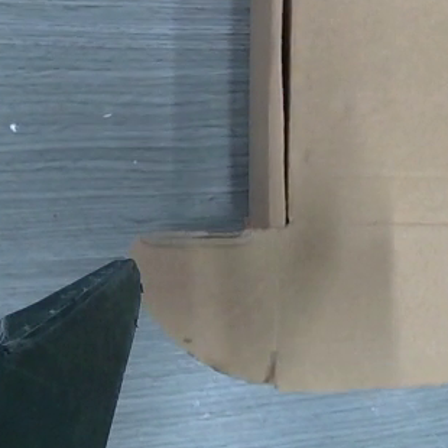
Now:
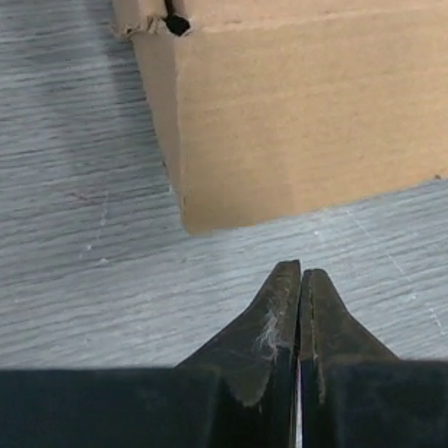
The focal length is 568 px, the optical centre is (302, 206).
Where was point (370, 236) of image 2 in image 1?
[419, 416]
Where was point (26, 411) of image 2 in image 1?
on the gripper
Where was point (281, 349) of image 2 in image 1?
on the gripper
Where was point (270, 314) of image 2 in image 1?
on the gripper
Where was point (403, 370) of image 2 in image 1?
on the gripper
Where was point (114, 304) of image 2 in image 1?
out of view
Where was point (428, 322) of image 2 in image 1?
out of view
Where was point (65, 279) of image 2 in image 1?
[177, 426]
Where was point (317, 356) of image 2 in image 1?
on the gripper
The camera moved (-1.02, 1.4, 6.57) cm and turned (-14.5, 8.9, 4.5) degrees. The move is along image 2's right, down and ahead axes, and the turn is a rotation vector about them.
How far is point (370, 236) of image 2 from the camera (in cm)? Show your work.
In image 1: (419, 416)
Lens distortion: small
With the camera's turn undone = (419, 416) rotated by (14.5, -8.9, -4.5) degrees = (334, 255)
Parallax in x = 334 − 370 = -36 px
Pixels from centre = 334 − 302 = 32 px
Depth = (focal length × move right − pixels from centre × move ahead) ÷ parallax = (568 × (-1.02) − 32 × 6.57) ÷ (-36) = (-579.36 − 210.24) ÷ (-36) = -789.6 ÷ (-36) = 21.9 cm
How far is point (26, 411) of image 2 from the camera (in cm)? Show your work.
In image 1: it moves with the camera, so can't triangulate
Estimated depth ≈ 3.3 cm
